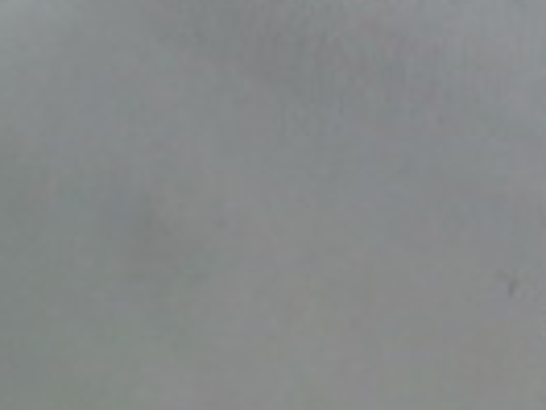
- How far is the surface at (320, 101) from me, looking through this camera, in millimeters? A rough figure will do.
= 270
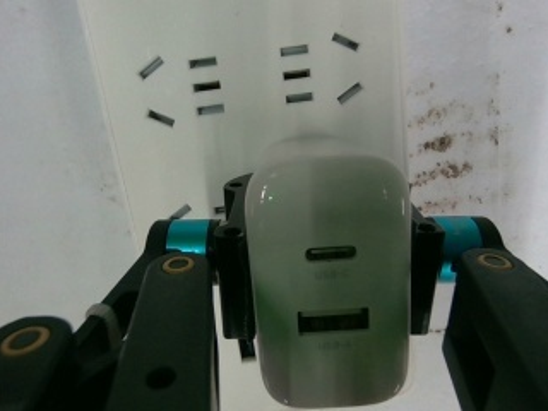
- How far is the surface at (11, 187) from me, looking through this camera, in millimeters? A rough figure will do.
= 138
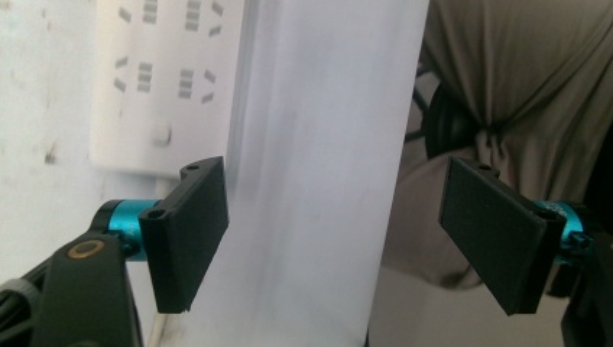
- How far is the surface at (347, 240) from me, looking through this camera, in millimeters? A rough figure will do.
= 257
